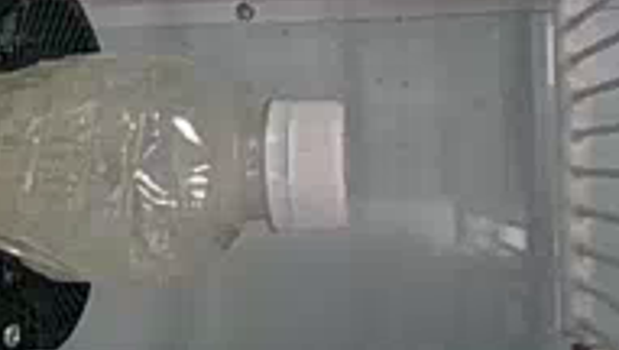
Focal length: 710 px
Question: Distance from point (x=562, y=27) to the bottle @ (x=124, y=160)? A rough figure will do. Tell me briefly.
Answer: Roughly 0.23 metres in a straight line.

Question: From the camera's point of view, is the bottle @ (x=124, y=160) more than 0.31 metres away?
Answer: No.

Question: Which has more distance from the camera: point (x=121, y=244) or point (x=601, y=228)? Answer in a sentence.
Answer: The farther one is point (x=601, y=228).

Question: What's the distance from my viewpoint to point (x=280, y=163)? A rough figure will do. Answer in a sentence.
Answer: Its depth is about 0.15 metres.

Question: Give an estimate of the distance between point (x=351, y=147) and point (x=89, y=209). A rough figure will do. Tell me briefly.
Answer: Roughly 0.22 metres.

Question: Which is farther from the spot the photo was taken from, point (x=351, y=147) or point (x=89, y=209)? Answer in a sentence.
Answer: Point (x=351, y=147), it's more distant.

Question: please estimate depth for point (x=562, y=27)
A rough figure will do. Tell me briefly.
Answer: Somewhere near 0.31 metres.

Question: Give me the depth of point (x=435, y=183). A rough figure will do. Tell me briefly.
Answer: 0.35 metres from the camera.

